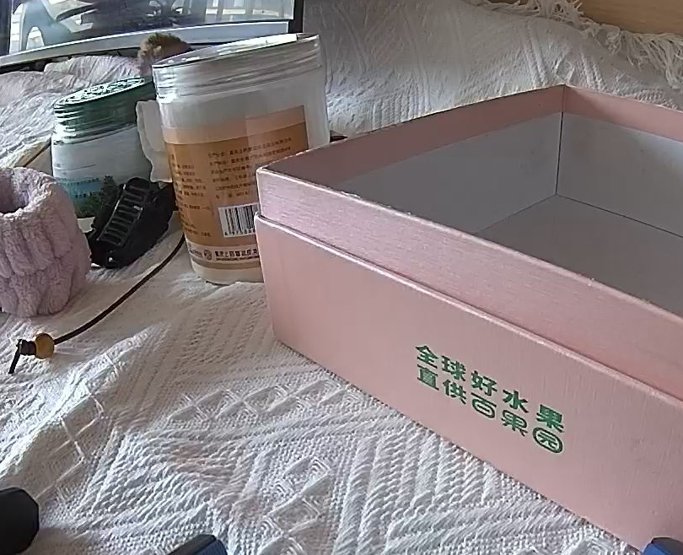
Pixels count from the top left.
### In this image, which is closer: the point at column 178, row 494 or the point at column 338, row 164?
Should be the point at column 178, row 494.

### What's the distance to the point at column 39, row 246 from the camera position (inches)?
10.2 inches.

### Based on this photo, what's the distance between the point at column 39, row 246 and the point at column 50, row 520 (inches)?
Approximately 5.3 inches.

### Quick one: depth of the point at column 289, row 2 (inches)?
Approximately 15.7 inches.

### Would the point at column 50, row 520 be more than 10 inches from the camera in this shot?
no

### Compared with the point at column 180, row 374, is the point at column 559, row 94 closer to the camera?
no

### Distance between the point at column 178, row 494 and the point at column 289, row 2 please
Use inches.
Roughly 13.3 inches.

